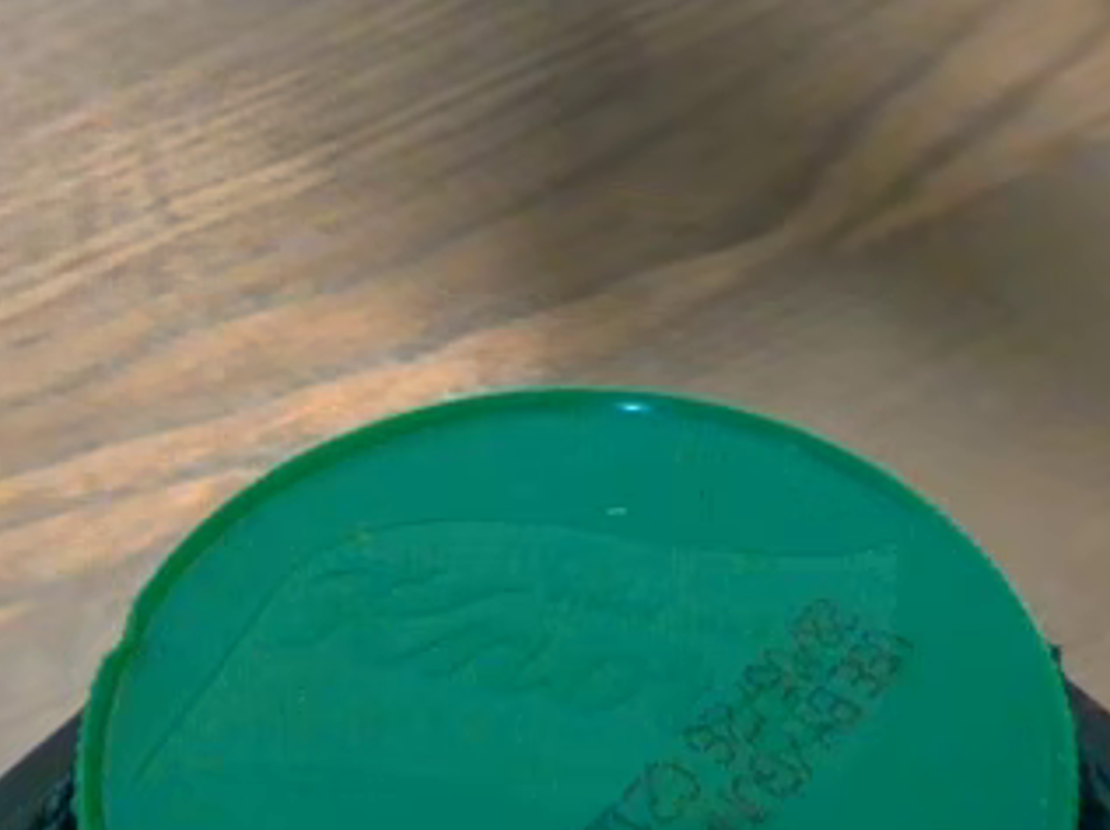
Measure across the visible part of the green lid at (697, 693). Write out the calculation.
Physical size ≈ 6.2 cm
Edge pixels: (92, 693), (1062, 693)
Size in pixels = 1062 − 92 = 970 px
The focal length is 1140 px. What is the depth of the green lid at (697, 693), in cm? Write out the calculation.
Distance = focal length × physical size ÷ size in pixels = 1140 × 6.2 ÷ 970 = 7.3 cm
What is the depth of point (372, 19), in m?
0.33
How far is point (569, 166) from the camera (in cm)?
32.0
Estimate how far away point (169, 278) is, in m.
0.32
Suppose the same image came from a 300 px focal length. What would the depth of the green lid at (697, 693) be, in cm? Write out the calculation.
Distance = focal length × physical size ÷ size in pixels = 300 × 6.2 ÷ 970 = 1.9 cm
